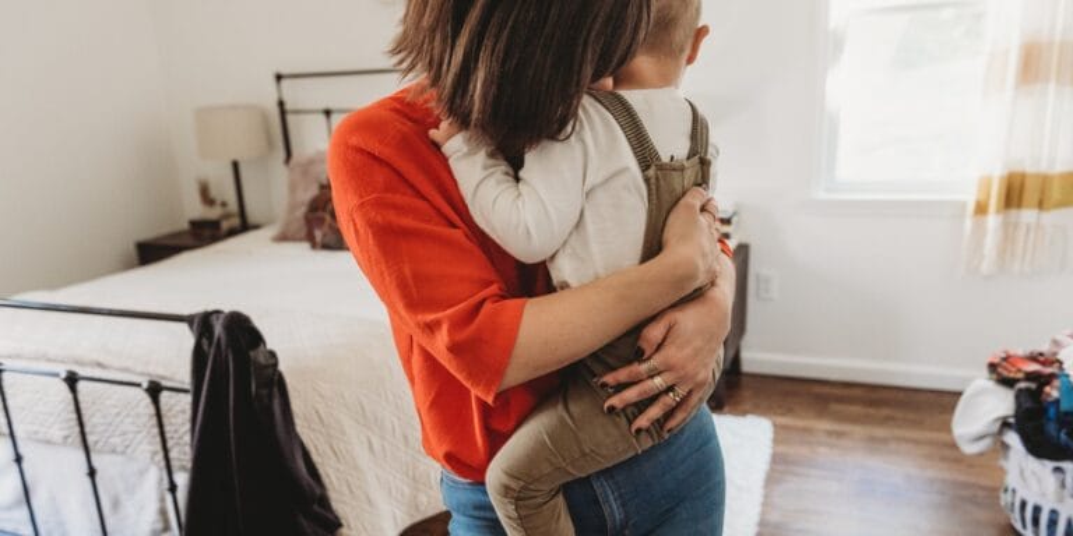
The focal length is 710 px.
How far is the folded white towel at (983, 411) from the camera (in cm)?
191.5
